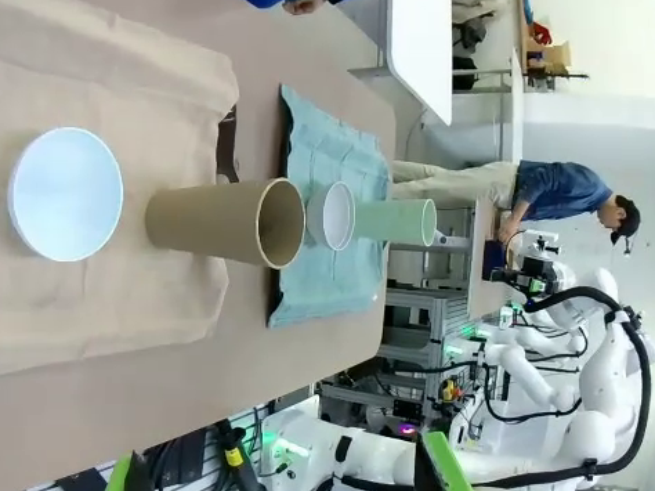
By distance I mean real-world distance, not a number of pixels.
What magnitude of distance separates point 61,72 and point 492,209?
96.20 inches

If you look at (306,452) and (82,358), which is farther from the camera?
(306,452)

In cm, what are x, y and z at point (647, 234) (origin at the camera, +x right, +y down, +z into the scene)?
(330.0, -17.0, 446.4)

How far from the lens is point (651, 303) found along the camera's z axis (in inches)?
172.67

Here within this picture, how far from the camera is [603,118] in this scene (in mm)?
3591

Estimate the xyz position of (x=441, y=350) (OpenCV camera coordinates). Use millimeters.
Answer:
(558, 507, 2364)

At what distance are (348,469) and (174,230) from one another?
704 millimetres

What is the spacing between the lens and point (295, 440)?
3.343 ft

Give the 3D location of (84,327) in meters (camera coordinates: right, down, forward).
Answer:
(-0.239, 0.077, 0.450)

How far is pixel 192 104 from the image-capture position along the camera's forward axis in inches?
22.18

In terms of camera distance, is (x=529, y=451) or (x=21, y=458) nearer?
(x=21, y=458)

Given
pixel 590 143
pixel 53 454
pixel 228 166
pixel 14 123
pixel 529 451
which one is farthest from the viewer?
pixel 590 143

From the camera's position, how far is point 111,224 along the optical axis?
0.428 meters

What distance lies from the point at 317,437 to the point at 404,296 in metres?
1.511

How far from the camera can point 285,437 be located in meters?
1.031

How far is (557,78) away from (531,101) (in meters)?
0.635

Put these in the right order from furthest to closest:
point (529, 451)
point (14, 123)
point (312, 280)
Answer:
1. point (529, 451)
2. point (312, 280)
3. point (14, 123)

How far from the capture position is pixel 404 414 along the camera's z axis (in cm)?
253.8

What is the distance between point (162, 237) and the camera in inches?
20.56

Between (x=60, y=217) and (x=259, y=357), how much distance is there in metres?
0.416

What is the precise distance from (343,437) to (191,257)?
601mm

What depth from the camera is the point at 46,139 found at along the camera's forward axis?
0.372m

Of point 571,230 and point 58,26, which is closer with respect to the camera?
point 58,26
